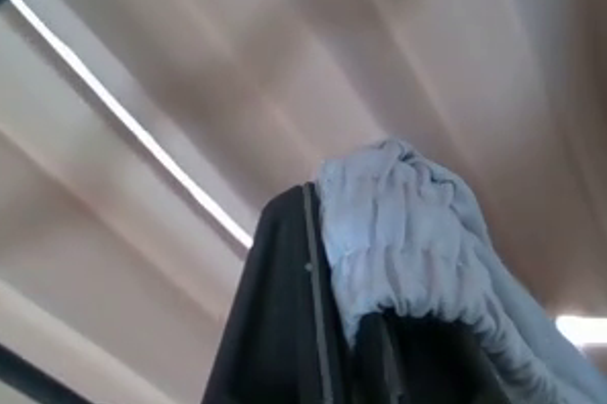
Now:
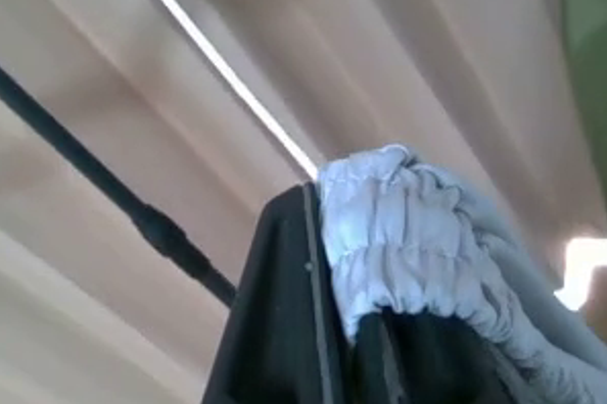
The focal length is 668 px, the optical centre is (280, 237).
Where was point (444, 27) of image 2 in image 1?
[444, 125]
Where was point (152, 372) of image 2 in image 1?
out of view
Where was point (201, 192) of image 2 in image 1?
[159, 314]
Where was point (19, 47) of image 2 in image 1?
out of view
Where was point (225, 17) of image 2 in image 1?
[188, 124]
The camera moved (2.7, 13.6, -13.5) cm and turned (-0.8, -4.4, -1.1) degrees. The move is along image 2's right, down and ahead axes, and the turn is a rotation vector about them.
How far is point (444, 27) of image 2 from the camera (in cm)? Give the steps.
Same point in image 1: (444, 125)
Lens distortion: small
Without the rotation = (444, 125) rotated by (0.8, 4.4, 1.1) degrees = (502, 117)
Shift in y = 117 − 27 = 90 px
Pixels from centre = 117 − 237 = -120 px
Depth = (focal length × move down − pixels from centre × move ahead) ÷ shift = (668 × 13.6 − (-120) × (-13.5)) ÷ 90 = (9084.8 − 1620) ÷ 90 = 7464.8 ÷ 90 = 82.9 cm
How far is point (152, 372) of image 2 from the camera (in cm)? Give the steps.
Same point in image 1: out of view, so can't triangulate
Estimated depth ≈ 112.3 cm
